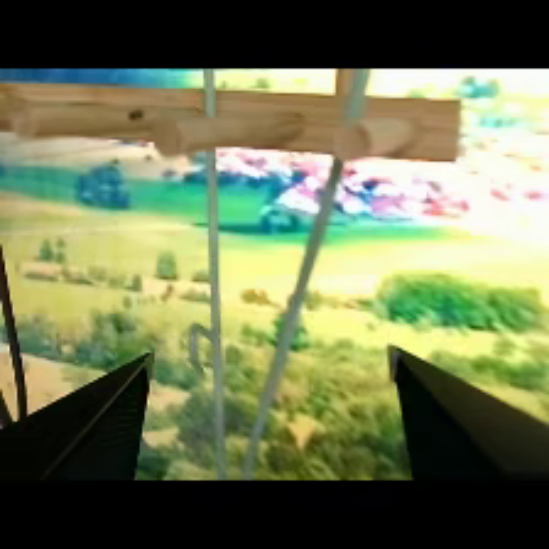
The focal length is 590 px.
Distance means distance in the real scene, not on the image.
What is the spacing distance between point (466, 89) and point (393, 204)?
0.05 metres

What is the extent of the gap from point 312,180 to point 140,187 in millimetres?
80

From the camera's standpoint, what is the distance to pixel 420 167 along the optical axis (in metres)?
0.22

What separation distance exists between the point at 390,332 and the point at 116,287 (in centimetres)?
13.1

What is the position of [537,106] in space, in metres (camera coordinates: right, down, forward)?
(0.095, -0.060, 0.199)

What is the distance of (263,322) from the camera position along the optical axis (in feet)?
0.84

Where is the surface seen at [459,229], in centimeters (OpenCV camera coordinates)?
(7.5, -2.0, 21.8)

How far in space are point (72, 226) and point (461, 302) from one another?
18.1 centimetres

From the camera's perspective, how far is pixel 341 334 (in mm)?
245

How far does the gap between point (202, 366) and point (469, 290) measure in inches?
4.86

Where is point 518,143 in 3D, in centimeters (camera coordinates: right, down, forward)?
(9.1, -4.9, 20.4)

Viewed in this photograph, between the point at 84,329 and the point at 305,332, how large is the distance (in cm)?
11.6

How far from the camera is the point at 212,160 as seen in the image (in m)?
0.25

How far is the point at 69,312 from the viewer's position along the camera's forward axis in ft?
0.97

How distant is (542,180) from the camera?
0.669 feet

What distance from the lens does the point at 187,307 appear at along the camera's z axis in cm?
27.0

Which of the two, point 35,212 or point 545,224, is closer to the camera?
point 545,224

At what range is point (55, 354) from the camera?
1.007ft

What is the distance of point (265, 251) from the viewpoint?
0.817 ft
